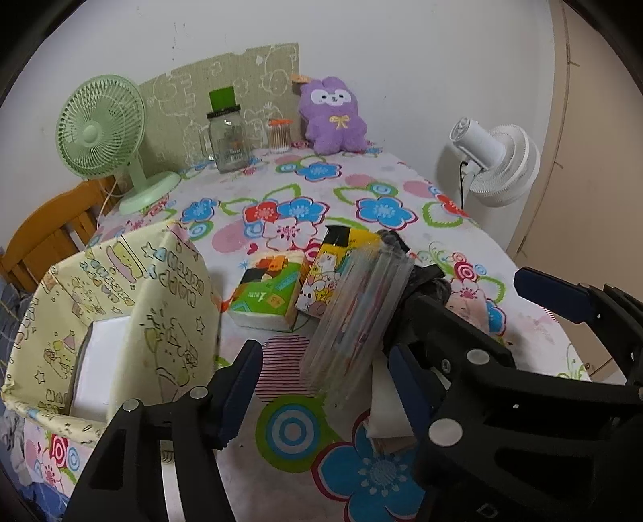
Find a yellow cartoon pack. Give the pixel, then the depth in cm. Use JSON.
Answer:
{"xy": [338, 272], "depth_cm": 18.2}

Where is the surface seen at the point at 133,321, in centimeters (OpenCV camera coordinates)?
(-9.1, 1.9, 9.2)

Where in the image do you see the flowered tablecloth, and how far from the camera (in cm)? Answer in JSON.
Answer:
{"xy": [386, 208], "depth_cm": 31.7}

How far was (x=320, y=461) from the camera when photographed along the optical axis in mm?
128

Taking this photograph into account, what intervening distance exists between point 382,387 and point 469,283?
0.153 m

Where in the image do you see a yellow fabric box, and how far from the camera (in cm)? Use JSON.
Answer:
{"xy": [120, 321], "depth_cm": 19.5}

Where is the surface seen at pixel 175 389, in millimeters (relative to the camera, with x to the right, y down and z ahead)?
(-79, 57, 104)

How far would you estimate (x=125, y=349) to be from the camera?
3.17 inches

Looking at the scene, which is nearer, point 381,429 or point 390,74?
point 381,429

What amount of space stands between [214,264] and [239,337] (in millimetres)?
107

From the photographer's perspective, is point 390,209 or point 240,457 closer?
point 240,457

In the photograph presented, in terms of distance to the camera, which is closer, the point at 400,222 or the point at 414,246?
the point at 414,246

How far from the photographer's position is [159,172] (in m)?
0.517

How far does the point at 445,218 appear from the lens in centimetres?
29.8

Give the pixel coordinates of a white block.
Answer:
[97,361]

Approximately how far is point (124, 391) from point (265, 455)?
10.3 cm

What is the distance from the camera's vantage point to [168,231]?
5.55 inches

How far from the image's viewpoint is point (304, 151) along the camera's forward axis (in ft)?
1.663

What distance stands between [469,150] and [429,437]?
0.728 metres

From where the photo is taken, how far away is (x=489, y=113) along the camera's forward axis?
0.580 metres

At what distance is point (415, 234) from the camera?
0.907 ft

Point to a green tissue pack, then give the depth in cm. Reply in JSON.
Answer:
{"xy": [267, 295], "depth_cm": 19.2}

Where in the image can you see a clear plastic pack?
(357, 308)
